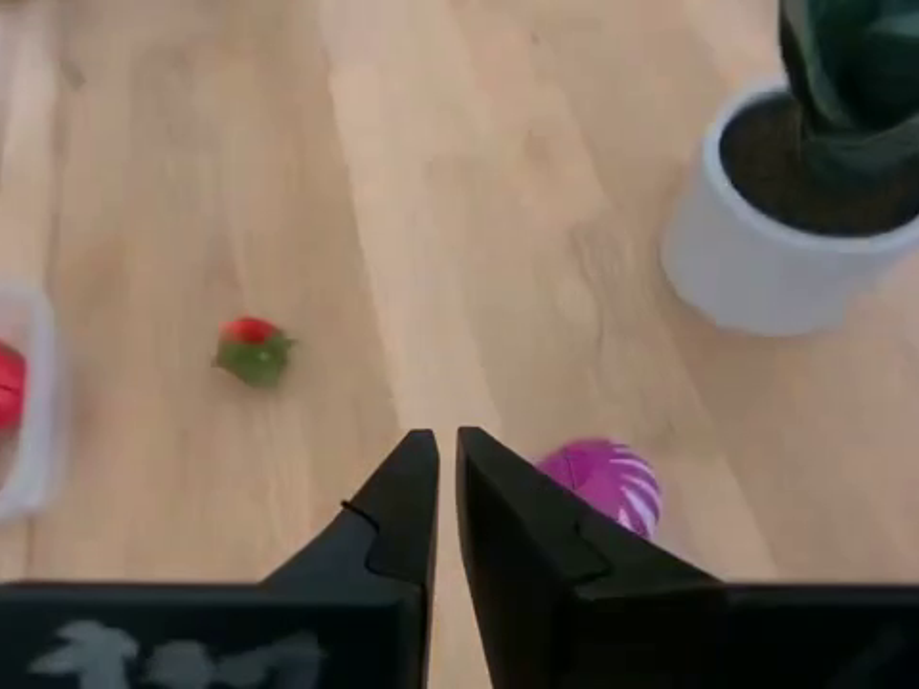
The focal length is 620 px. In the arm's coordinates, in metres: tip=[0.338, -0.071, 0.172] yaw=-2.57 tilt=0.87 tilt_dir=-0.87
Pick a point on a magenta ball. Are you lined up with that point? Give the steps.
Magenta ball: pixel (602, 485)
Spot straight below the gripper: (470, 588)
Error right in the image ≈ 0.051 m
Error up in the image ≈ 0.030 m
Image right, in the arm's axes = (cos(yaw), sin(yaw)) = (cos(-2.57), sin(-2.57)) = (-0.841, -0.541)
Image up, in the arm's axes = (-sin(yaw), cos(yaw)) = (0.541, -0.841)
Move = error right * image right + error up * image up = 0.051 * (-0.841, -0.541) + 0.030 * (0.541, -0.841) = (-0.027, -0.053) m
Target = tip + move = (0.338, -0.071) + (-0.027, -0.053) = (0.311, -0.124) m
Distance to move = sqrt((-0.027)^2 + (-0.053)^2) = 0.059 m
Lined up (within 0.02 m)? 0.059 >= 0.02, so no
